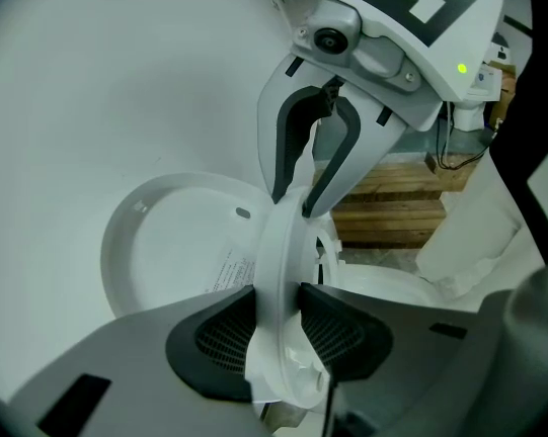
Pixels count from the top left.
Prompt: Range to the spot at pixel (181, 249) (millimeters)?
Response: 229 mm

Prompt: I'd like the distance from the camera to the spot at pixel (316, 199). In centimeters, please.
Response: 10.8 cm

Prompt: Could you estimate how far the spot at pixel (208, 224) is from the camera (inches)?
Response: 10.8 in

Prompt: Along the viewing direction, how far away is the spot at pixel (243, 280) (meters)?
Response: 0.313 m

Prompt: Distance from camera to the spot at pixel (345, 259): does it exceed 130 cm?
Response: no

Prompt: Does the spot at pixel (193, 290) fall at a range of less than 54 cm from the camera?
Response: yes

